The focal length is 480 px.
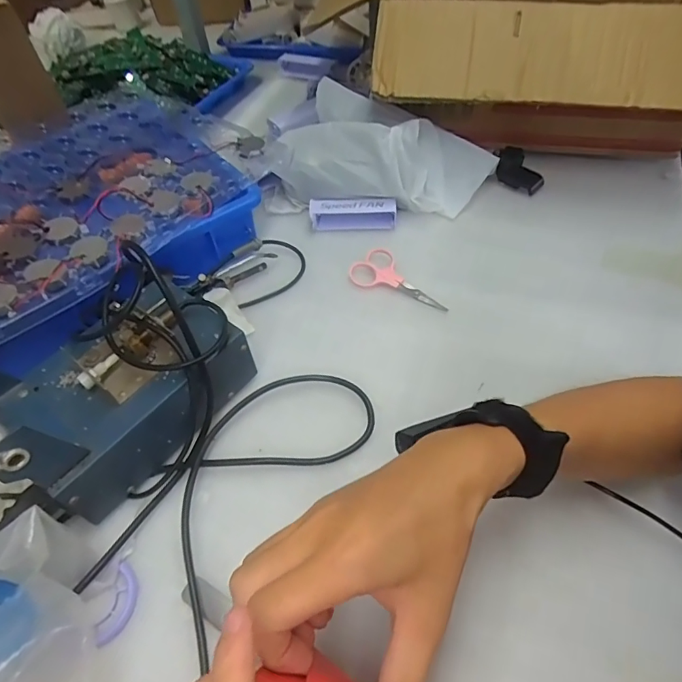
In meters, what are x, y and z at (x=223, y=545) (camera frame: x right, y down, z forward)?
(-0.089, 0.155, 0.363)

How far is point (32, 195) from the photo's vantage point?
475mm

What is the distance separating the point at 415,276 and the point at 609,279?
8.03 inches

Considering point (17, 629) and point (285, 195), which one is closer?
point (17, 629)

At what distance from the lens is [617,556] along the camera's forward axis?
33.0cm

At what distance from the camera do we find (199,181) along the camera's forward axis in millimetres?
486

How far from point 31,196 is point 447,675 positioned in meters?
0.550

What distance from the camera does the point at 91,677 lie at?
0.998 ft

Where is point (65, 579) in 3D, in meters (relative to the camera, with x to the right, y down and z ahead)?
(-0.191, 0.165, 0.332)

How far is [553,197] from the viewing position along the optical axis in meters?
0.595

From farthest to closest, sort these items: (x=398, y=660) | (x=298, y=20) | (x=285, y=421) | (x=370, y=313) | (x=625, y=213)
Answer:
(x=298, y=20) > (x=625, y=213) > (x=370, y=313) > (x=285, y=421) > (x=398, y=660)

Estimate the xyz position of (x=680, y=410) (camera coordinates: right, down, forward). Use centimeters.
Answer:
(22.0, 4.5, 30.9)

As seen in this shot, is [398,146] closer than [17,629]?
No

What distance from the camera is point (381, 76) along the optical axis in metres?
0.521

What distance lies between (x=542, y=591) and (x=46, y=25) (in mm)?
1086

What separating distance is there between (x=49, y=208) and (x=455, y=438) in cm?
44.3

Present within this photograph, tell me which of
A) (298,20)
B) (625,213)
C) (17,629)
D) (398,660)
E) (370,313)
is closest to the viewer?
(398,660)

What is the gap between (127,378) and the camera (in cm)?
37.2

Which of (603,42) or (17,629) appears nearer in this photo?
(17,629)

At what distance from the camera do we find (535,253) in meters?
0.537

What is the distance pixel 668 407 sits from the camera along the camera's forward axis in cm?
31.0

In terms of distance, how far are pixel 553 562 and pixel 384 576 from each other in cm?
18.8

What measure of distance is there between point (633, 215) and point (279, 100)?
22.08 inches
